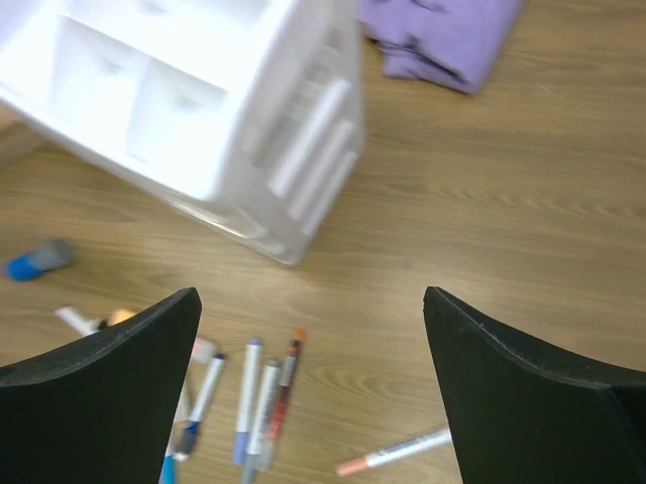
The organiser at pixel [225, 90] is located 0.12 metres from the end effector's fingertips.
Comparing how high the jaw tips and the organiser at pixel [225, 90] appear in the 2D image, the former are lower.
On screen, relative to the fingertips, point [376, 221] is higher.
